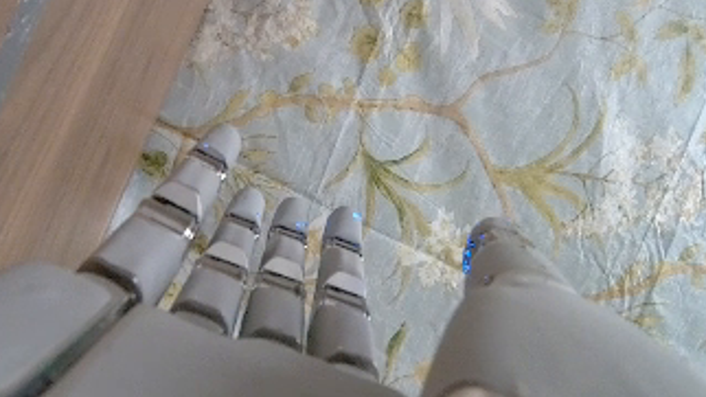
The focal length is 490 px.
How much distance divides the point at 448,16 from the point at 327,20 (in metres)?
0.117

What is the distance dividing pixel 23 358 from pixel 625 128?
21.85 inches

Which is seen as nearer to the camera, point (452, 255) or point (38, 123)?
point (38, 123)

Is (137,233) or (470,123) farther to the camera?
(470,123)

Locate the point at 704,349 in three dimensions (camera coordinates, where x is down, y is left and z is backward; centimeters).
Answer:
(15.1, -37.2, -55.0)

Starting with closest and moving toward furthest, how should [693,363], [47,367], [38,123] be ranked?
[47,367], [38,123], [693,363]

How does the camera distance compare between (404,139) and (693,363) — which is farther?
(693,363)

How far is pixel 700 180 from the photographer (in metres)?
0.533

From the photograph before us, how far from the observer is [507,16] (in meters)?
0.497

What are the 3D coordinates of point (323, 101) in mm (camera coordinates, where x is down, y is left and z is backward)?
(-86, 31, -483)

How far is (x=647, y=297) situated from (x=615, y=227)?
3.14 inches

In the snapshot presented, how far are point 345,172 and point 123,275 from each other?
1.288ft

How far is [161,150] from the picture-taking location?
46.7cm

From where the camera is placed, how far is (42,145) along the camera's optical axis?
0.877ft

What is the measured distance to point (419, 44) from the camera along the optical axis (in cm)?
49.2

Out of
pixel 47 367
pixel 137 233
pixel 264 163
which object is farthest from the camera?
pixel 264 163

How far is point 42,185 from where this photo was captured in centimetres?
28.5

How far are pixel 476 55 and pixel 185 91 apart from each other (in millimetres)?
286

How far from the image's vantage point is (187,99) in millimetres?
471

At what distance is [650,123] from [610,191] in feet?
0.235

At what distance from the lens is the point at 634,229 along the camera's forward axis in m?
0.521

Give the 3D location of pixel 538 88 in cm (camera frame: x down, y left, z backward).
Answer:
(-9.7, -17.7, -50.1)

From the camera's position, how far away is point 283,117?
479mm
